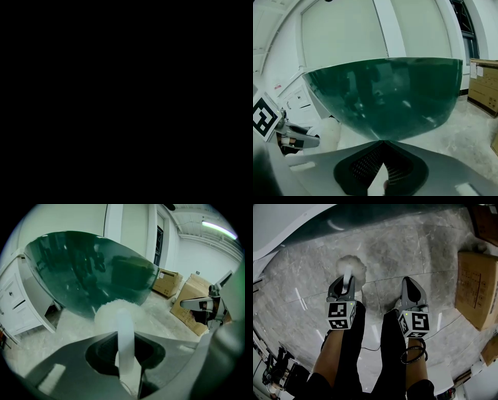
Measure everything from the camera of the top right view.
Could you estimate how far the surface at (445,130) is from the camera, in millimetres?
I'd say 425 millimetres.
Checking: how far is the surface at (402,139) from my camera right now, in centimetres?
Looks like 50.6 centimetres.
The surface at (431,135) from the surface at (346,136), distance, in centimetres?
About 78.8 centimetres, straight-line.
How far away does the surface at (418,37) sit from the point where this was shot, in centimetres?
Maybe 82.0 centimetres.
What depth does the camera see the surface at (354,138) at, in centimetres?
The camera is 67.9 centimetres from the surface at (354,138).
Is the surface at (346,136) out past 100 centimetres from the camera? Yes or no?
No.
